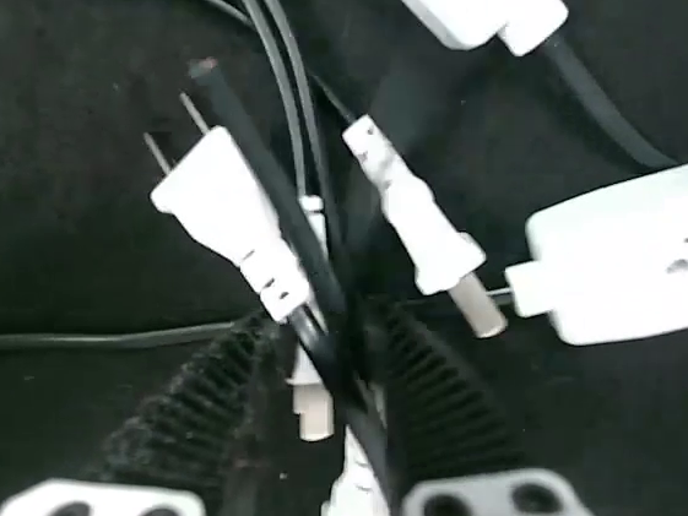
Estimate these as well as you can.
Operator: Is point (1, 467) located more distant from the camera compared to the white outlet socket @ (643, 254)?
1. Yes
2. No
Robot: 1
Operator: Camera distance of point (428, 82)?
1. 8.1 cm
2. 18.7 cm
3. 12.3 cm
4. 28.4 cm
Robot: 3
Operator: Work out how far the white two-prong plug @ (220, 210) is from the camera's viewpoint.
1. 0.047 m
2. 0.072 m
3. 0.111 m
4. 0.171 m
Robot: 3
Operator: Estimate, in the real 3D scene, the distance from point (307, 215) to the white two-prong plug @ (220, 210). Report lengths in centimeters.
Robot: 1.7 cm.
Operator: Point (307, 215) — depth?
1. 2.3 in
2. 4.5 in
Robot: 2
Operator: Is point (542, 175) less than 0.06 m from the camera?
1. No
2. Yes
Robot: 1
